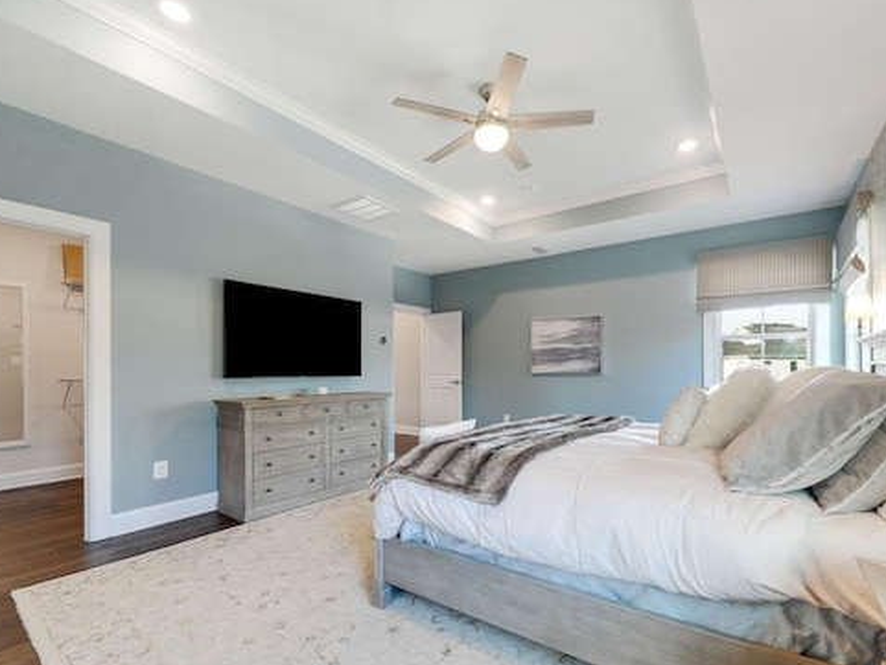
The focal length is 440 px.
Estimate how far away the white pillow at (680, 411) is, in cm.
218.2
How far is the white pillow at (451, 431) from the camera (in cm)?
274.6
